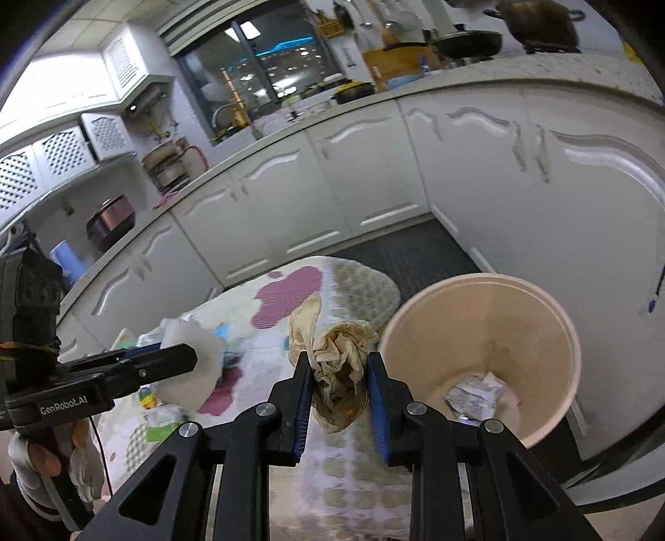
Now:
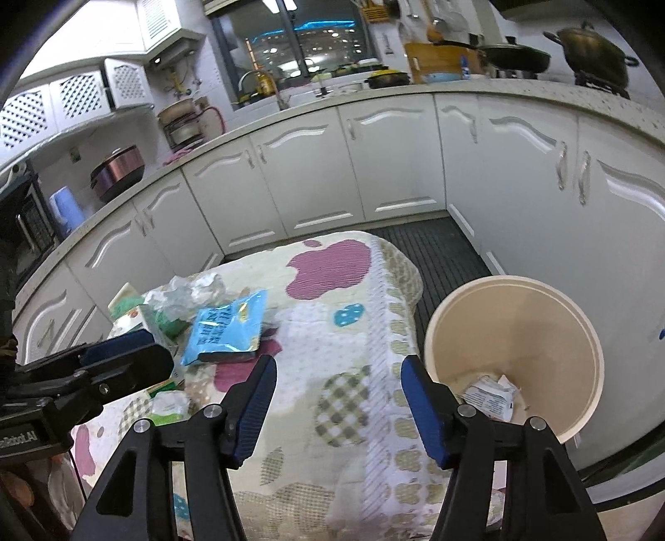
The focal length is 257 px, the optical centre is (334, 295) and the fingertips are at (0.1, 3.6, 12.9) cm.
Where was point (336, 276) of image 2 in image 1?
[293, 303]
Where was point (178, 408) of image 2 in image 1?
[173, 418]
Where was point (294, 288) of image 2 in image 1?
[258, 318]
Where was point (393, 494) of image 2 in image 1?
[322, 497]
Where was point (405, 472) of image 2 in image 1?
[331, 478]
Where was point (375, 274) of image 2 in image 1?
[324, 297]
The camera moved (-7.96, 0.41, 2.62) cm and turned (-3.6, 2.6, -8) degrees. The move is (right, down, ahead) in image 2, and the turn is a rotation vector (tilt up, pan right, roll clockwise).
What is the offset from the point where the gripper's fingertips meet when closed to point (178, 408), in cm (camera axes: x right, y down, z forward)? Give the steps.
In image 1: (173, 418)
Lens distortion: too large to triangulate
Depth by eye ~ 20.9 cm
Right of the camera ~ -16.0 cm
Down from the camera ~ 11.6 cm
From the fingertips = (right, down, depth) - fingertips = (-16.0, 11.6, 20.9) - (0.1, 3.6, 12.9) = (-16.1, 8.0, 8.0) cm
Between the fingers? no
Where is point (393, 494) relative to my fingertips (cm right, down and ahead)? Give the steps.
In image 1: (322, 497)
Lens distortion: too large to triangulate
Depth by eye ~ 13.8 cm
Right of the camera ~ 4.2 cm
Down from the camera ~ 14.1 cm
From the fingertips = (right, down, depth) - fingertips = (4.2, 14.1, 13.8) - (0.1, 3.6, 12.9) = (4.1, 10.5, 0.9) cm
Between the fingers? no
